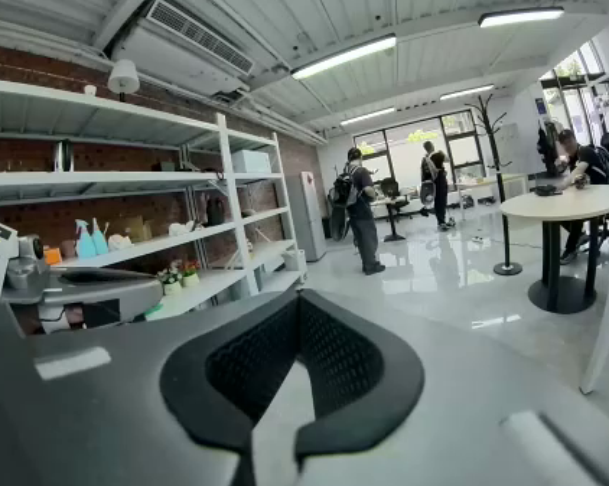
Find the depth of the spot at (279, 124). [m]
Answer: 3.327
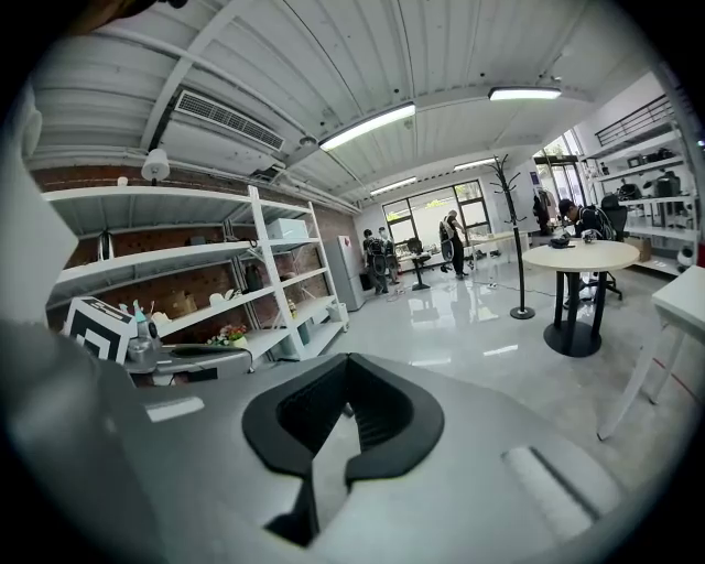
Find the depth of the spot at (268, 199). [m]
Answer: 2.224
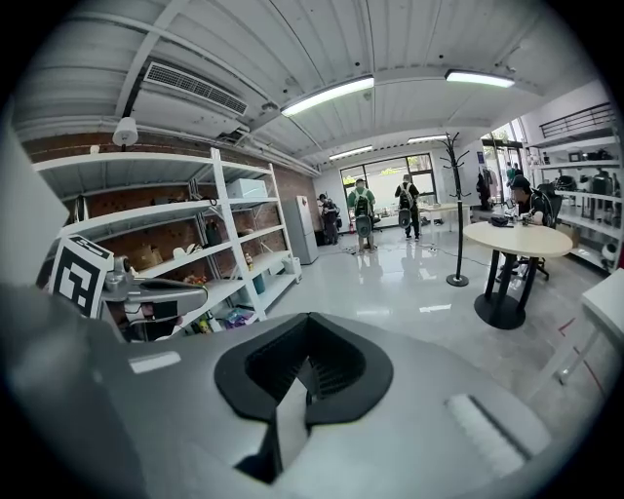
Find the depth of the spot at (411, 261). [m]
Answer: 2.094
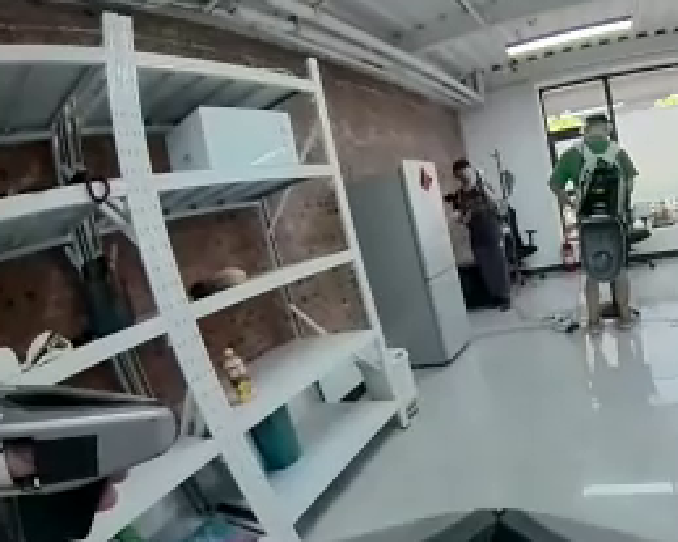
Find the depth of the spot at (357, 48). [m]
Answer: 2.892
